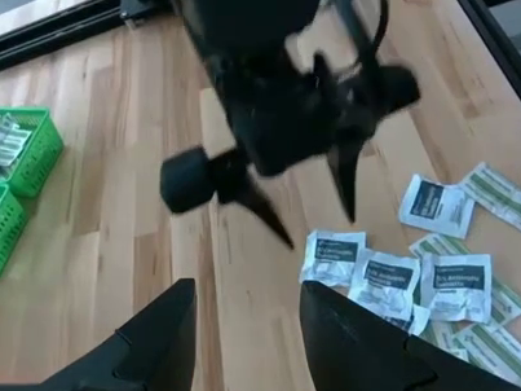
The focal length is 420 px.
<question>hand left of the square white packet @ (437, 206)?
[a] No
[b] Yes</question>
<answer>b</answer>
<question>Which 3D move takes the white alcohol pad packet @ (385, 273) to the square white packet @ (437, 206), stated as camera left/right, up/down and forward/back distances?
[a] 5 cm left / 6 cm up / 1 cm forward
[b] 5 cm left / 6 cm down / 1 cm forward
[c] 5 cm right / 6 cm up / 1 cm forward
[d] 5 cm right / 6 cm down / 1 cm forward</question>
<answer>c</answer>
